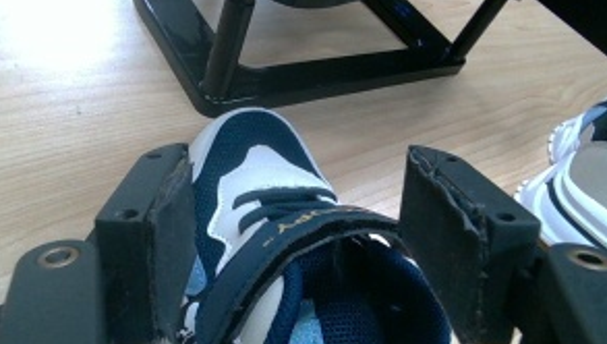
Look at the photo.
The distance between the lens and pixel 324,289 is 15.7 cm.
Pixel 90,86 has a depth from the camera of 26.2 cm.
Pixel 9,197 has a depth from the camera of 20.1 cm.
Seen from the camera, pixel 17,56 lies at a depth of 25.5 cm.
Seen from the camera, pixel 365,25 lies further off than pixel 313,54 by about 6.0 cm.
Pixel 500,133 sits 38.9 cm from the camera.
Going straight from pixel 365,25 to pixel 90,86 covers 26.0 cm.
